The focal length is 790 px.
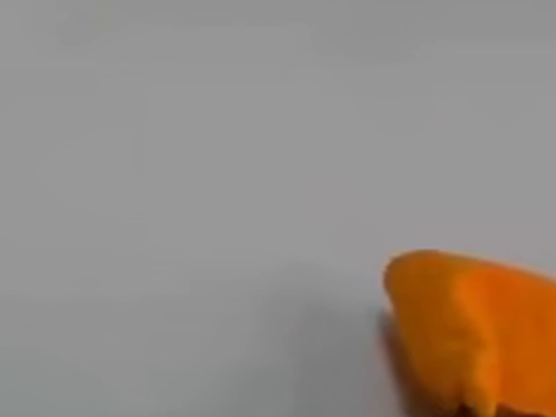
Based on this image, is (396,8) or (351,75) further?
(396,8)

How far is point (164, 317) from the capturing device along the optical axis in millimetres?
263

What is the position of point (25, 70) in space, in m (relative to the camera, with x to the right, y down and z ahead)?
(-0.102, -0.057, 0.358)

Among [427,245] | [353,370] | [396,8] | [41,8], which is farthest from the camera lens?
[396,8]

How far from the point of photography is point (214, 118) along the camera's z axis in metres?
0.354

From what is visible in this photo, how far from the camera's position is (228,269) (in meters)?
0.284

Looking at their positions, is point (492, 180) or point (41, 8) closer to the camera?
point (492, 180)

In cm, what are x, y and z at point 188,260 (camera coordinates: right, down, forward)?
(-2.9, 1.8, 28.5)

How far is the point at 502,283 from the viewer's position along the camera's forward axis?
268 millimetres

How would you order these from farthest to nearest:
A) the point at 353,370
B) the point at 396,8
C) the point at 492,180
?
the point at 396,8, the point at 492,180, the point at 353,370

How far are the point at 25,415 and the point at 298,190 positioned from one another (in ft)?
0.451

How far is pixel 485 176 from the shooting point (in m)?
0.355

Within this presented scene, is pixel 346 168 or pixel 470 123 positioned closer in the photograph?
pixel 346 168

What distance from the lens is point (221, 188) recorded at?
31.8 cm

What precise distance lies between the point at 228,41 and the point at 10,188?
0.150 metres

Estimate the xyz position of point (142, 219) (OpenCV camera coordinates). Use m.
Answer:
(-0.046, 0.004, 0.297)

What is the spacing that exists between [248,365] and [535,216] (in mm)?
157

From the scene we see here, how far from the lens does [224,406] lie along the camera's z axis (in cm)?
24.0

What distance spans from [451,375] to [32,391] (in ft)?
0.409

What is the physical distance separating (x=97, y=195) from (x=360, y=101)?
5.55 inches

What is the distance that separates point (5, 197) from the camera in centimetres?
29.6

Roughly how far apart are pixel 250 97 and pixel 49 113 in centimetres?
8.6

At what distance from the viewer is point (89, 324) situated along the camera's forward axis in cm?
25.7
